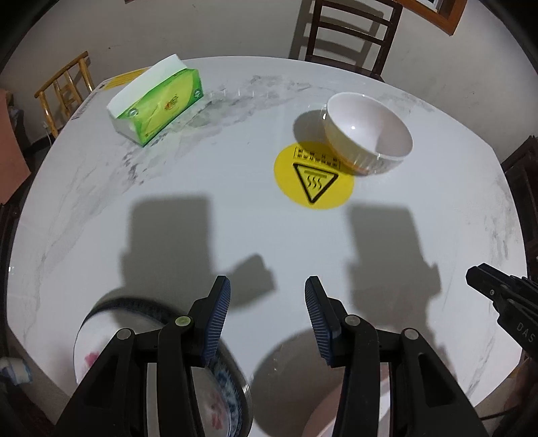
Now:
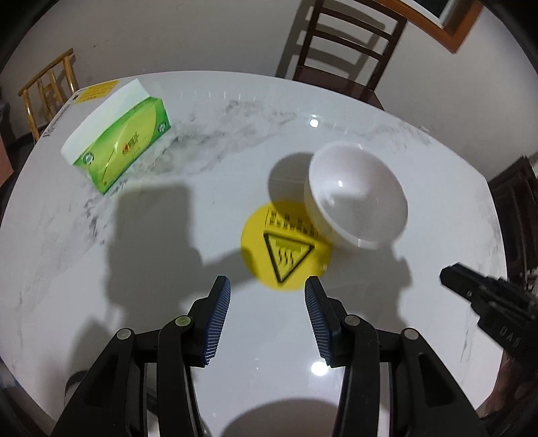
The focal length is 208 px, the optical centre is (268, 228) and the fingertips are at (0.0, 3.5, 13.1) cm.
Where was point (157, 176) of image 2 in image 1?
[195, 128]
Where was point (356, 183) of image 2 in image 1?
[368, 129]
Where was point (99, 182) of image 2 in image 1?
[141, 132]
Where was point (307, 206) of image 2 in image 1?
[330, 138]
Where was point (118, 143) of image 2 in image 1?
[161, 101]
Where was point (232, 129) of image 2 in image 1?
[258, 94]
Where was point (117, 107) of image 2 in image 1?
[159, 74]
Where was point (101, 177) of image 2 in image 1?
[144, 128]
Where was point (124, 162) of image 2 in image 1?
[165, 118]
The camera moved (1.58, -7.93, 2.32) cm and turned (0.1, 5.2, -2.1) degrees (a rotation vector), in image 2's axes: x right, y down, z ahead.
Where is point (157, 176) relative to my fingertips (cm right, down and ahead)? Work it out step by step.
In image 1: (195, 128)
Lens distortion: too large to triangulate
Estimated depth: about 22.0 cm
Right of the camera: about -13.4 cm
Down from the camera: about -6.3 cm
Offset = (right, down, depth) - fingertips = (-13.4, -6.3, 22.0) - (0.0, 3.5, 13.1) = (-13.4, -9.8, 8.9) cm
Is that point where the fingertips would close? no
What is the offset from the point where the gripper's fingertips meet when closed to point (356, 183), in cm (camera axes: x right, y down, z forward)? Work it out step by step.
In image 1: (368, 129)
Lens distortion: too large to triangulate
Estimated depth: about 23.5 cm
Right of the camera: about 10.9 cm
Down from the camera: about -5.5 cm
Offset = (right, down, depth) - fingertips = (10.9, -5.5, 23.5) - (0.0, 3.5, 13.1) = (10.9, -9.0, 10.4) cm
Is that point where the fingertips would close? no
